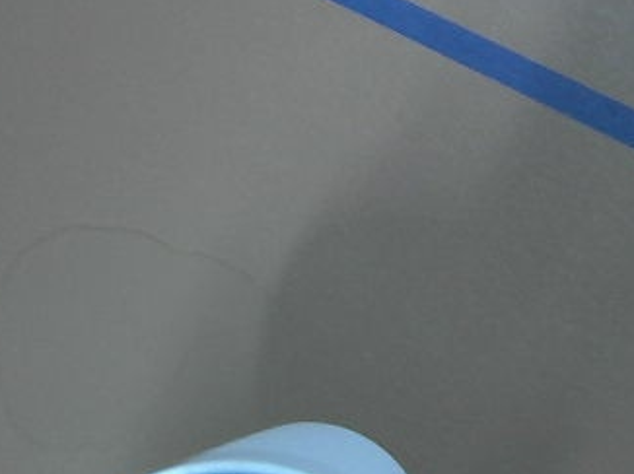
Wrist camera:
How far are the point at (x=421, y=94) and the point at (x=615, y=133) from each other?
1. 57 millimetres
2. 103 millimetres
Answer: 1. 57 millimetres
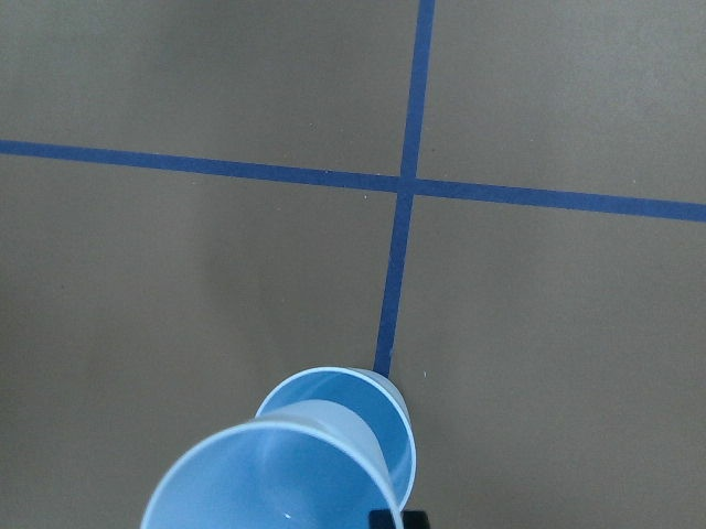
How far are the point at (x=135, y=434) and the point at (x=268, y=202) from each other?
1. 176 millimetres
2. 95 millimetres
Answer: 1. 176 millimetres
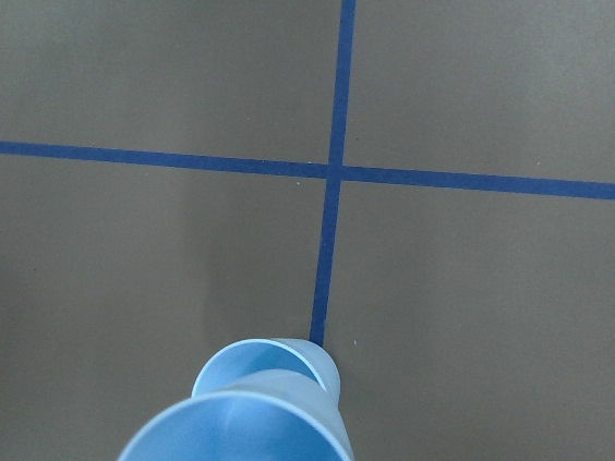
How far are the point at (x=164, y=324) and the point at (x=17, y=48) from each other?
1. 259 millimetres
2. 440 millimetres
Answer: 1. 259 millimetres
